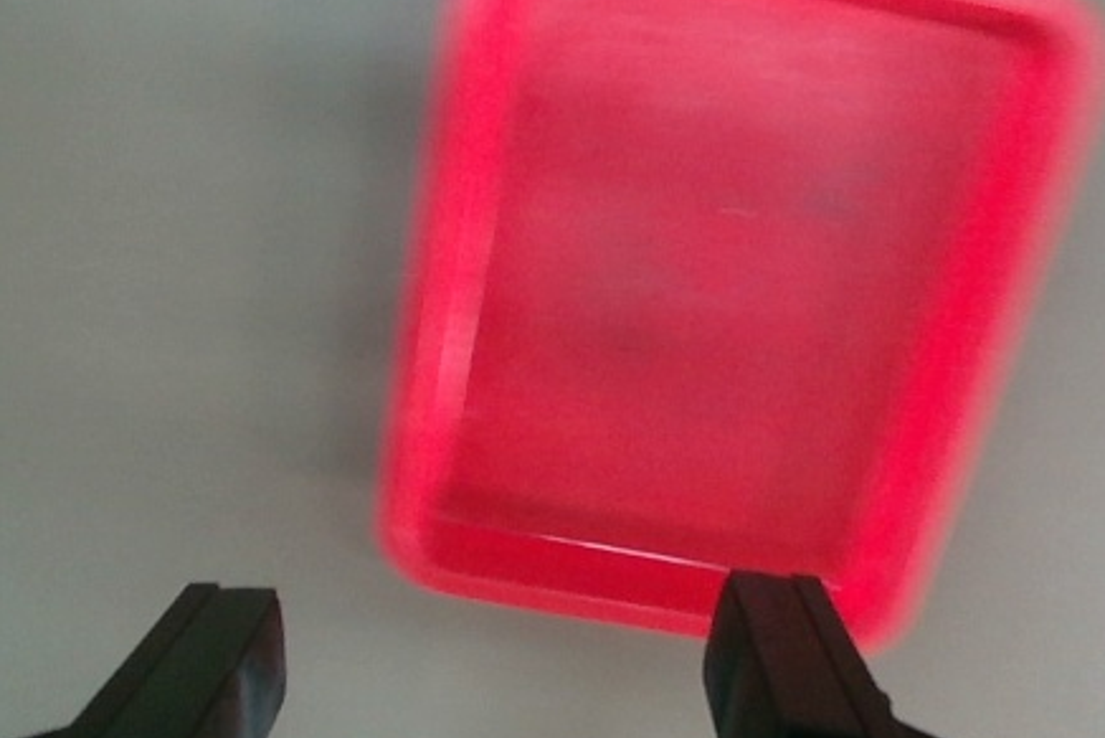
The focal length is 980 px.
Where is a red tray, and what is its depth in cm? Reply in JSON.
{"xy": [748, 171], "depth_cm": 44.4}
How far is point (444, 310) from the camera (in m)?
0.46
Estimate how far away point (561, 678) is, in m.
0.54
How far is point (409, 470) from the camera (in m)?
0.47
